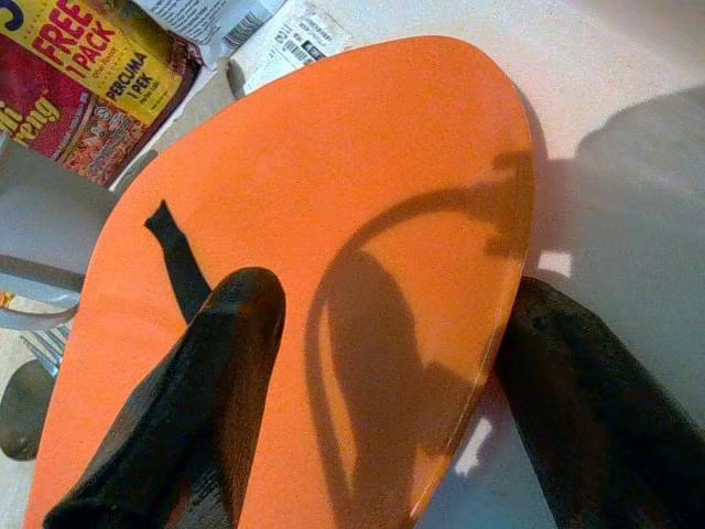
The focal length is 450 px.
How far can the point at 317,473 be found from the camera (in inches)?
4.30

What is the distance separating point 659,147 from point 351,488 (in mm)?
103

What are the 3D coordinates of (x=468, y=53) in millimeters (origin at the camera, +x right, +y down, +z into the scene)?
(35, -62, 134)

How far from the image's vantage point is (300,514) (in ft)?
0.351

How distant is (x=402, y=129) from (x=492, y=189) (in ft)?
0.136

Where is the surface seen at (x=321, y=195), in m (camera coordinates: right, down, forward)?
(-0.010, -0.021, 0.150)

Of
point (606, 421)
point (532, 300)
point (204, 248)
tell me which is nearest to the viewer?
point (606, 421)

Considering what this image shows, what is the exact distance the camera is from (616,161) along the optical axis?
10.2cm

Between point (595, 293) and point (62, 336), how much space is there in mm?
259

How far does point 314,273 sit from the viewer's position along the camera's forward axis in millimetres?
139

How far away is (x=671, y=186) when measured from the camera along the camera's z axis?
0.307 feet

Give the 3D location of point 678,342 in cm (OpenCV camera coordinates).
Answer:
(6.0, 1.5, 8.1)

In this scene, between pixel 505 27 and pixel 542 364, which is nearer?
pixel 542 364

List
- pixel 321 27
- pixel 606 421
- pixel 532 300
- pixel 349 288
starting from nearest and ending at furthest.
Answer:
1. pixel 606 421
2. pixel 532 300
3. pixel 349 288
4. pixel 321 27

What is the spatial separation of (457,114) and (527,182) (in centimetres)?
3.4

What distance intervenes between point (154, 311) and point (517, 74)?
0.166m

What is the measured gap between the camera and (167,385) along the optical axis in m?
0.064

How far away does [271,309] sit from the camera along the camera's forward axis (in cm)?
9.1

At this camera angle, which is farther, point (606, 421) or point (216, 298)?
point (216, 298)

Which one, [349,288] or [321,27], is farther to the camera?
[321,27]

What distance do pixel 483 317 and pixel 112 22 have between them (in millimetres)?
308

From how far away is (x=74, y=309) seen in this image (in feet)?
0.793

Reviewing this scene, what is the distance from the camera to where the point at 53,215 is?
231 mm
